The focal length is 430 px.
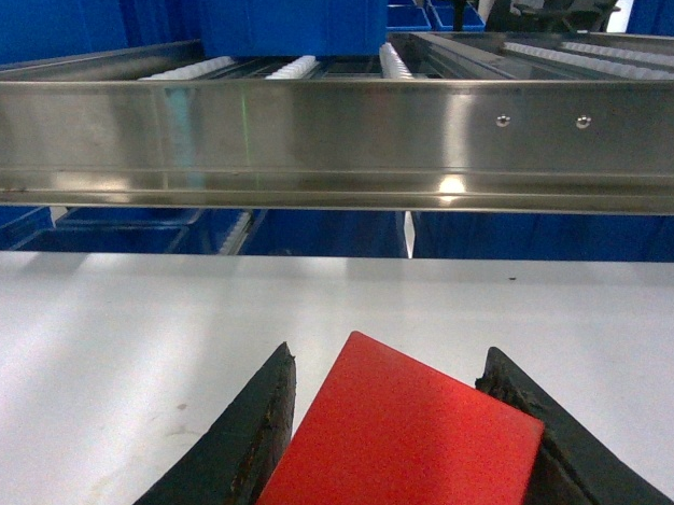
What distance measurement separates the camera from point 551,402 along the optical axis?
0.240 ft

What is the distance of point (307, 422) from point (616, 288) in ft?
1.318

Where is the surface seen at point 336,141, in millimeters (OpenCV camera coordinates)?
(0, -78, 307)

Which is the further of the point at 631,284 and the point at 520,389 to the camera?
the point at 631,284

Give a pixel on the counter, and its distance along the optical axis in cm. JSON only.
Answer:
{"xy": [123, 340], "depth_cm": 35.1}

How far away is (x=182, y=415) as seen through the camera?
29.4cm

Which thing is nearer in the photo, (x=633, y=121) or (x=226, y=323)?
(x=633, y=121)

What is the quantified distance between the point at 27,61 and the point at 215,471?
62.5cm

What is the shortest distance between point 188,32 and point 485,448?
33.93 inches

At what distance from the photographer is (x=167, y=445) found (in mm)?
276

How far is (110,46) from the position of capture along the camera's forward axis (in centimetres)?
66.0

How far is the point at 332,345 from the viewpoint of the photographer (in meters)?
0.338

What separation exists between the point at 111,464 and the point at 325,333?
0.169m

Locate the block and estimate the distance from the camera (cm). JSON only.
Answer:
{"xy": [407, 442], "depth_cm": 6.5}

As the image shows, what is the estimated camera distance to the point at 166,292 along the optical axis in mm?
394

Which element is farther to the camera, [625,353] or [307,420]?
[625,353]

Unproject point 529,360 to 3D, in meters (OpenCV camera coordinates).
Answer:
(0.146, 0.082, 0.321)

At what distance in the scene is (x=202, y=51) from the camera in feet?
2.572

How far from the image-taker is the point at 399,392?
0.235ft
